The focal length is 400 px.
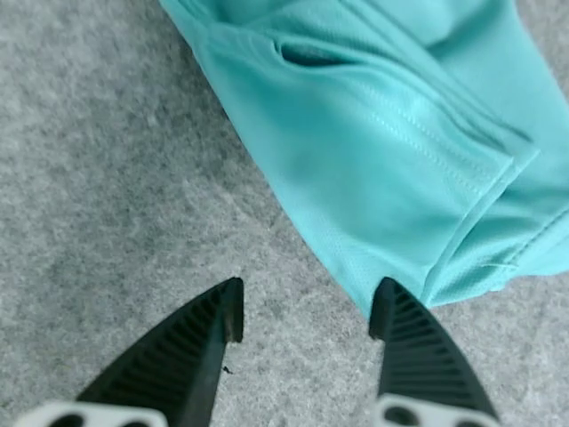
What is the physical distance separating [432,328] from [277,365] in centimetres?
9.5

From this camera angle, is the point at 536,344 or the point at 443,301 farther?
the point at 536,344

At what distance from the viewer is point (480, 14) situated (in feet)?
0.560

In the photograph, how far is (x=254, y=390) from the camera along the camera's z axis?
0.175 m

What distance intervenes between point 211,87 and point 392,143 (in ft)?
0.258

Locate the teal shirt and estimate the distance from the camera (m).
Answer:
(373, 133), 0.161 m

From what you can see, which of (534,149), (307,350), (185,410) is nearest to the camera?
(185,410)

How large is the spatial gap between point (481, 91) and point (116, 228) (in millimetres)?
160

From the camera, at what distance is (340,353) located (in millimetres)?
179

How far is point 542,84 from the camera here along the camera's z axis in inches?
6.60

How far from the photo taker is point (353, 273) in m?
0.159

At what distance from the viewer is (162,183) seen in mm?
168

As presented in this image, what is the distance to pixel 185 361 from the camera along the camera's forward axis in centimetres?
9.0

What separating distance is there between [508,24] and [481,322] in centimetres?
13.1

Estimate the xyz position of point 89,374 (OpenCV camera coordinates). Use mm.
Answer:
(-84, 67, 167)

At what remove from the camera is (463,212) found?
0.520ft

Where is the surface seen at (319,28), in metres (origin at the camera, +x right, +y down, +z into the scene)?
(0.011, -0.072, 0.156)
